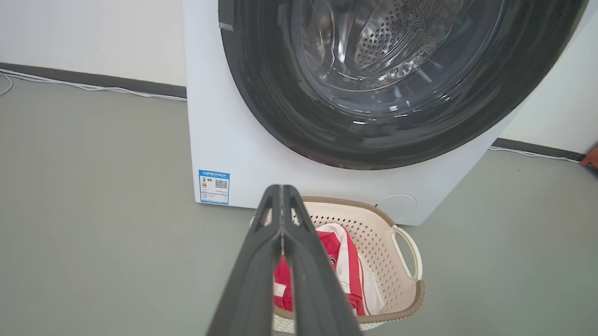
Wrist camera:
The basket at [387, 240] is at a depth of 0.544 meters.
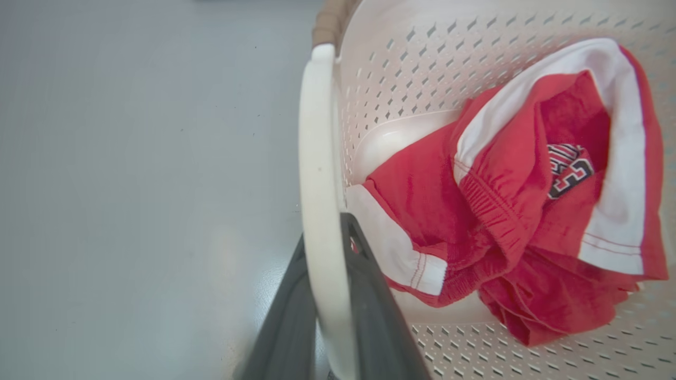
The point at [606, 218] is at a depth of 0.153 meters.
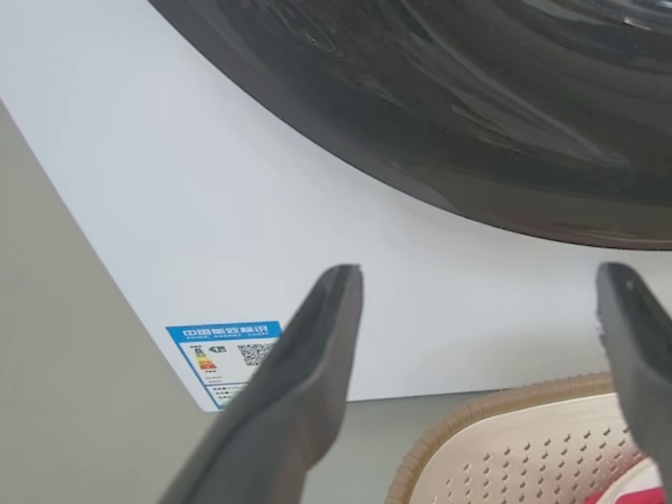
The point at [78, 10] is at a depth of 0.268 meters.
